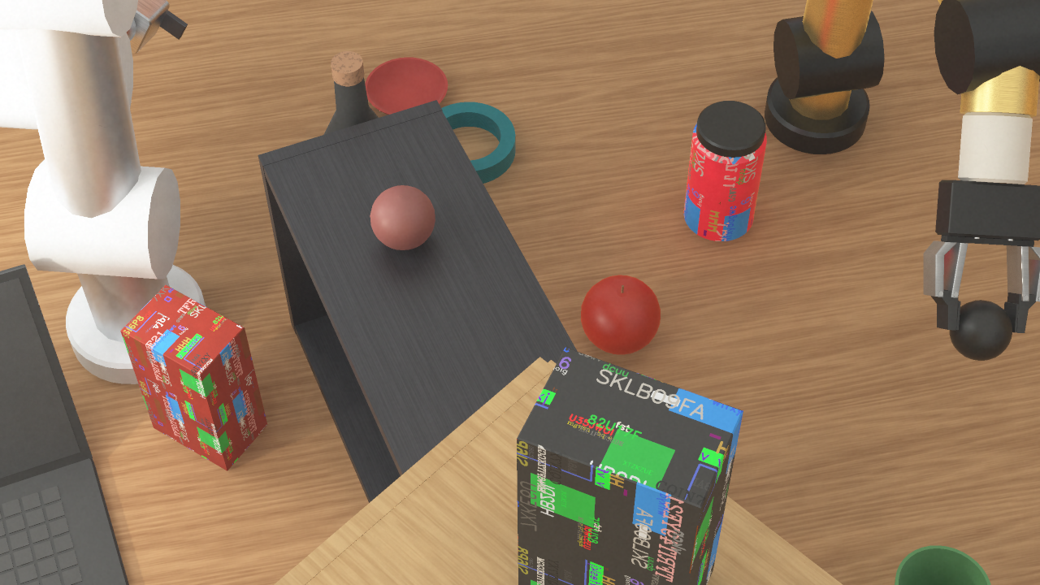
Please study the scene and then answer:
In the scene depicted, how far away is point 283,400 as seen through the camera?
5.319 ft

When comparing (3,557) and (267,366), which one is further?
(267,366)

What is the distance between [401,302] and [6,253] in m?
0.596

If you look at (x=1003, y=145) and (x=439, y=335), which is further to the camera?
(x=1003, y=145)

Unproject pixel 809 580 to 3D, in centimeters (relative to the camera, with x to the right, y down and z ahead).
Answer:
(16.9, 16.8, 92.9)

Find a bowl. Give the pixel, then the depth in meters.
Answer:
[405, 84], 1.895 meters

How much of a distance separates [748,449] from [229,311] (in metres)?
0.564

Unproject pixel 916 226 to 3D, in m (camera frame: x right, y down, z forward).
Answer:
(0.438, -0.073, 1.760)

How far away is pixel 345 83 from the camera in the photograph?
1.495m

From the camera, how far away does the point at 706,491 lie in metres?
0.771

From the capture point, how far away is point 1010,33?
1421 millimetres

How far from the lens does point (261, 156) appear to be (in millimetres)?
1474

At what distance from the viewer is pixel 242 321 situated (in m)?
1.684

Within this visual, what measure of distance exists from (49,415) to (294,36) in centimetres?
62.7

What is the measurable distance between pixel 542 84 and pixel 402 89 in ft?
0.547

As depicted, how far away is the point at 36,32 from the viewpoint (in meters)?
1.350

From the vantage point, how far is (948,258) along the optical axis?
147.6 centimetres

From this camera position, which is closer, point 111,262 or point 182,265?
point 111,262
